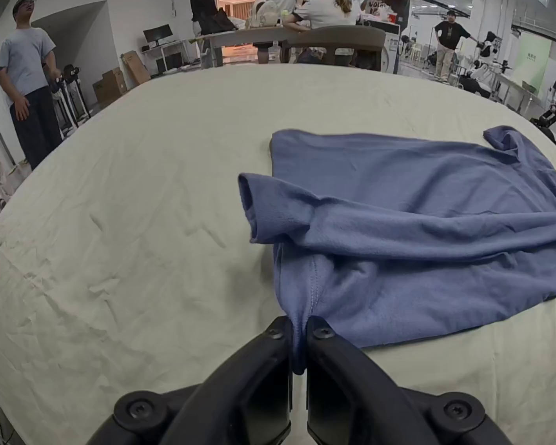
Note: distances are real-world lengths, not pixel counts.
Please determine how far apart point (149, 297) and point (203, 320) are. 5.5 cm
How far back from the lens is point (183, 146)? 31.5 cm
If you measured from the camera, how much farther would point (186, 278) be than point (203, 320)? 2.3 cm
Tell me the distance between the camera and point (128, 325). 14.5 cm
